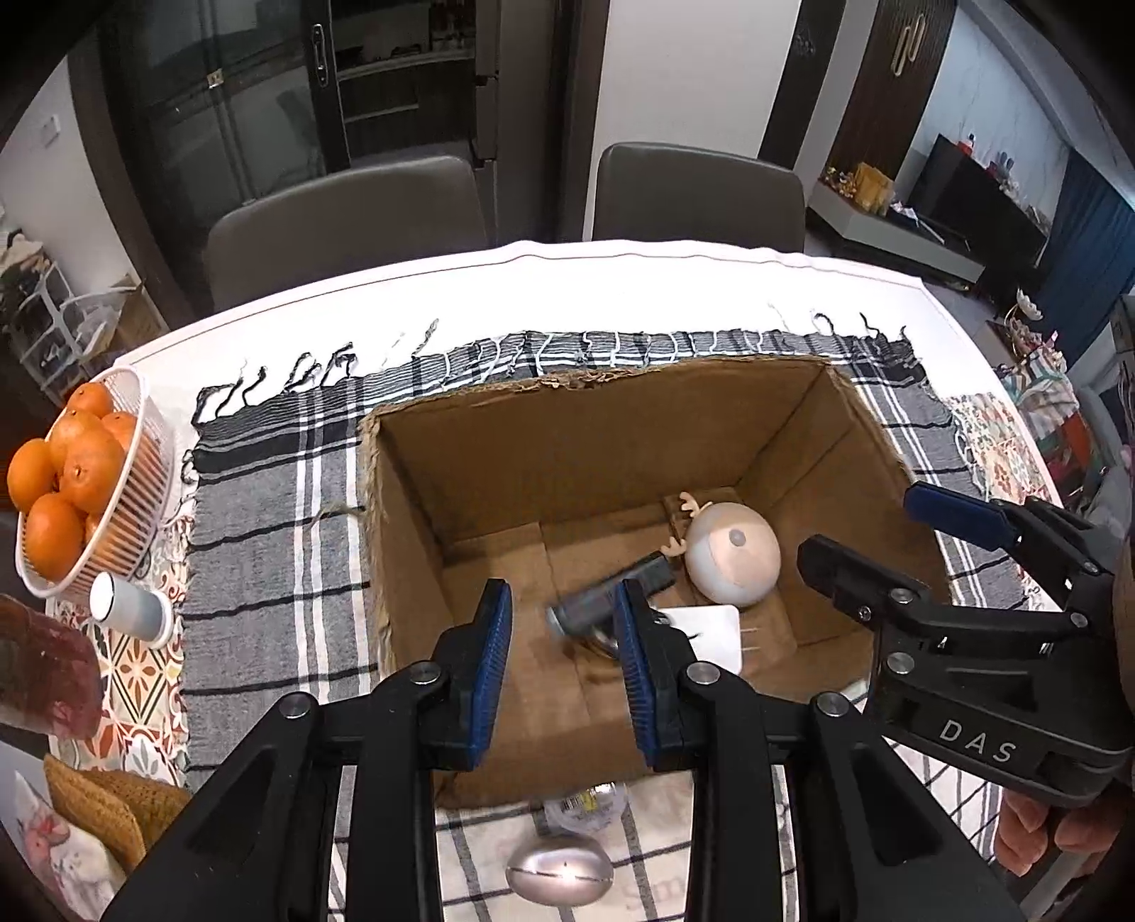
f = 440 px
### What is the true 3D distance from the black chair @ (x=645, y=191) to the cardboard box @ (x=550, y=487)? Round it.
19 inches

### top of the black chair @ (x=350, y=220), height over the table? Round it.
4 inches

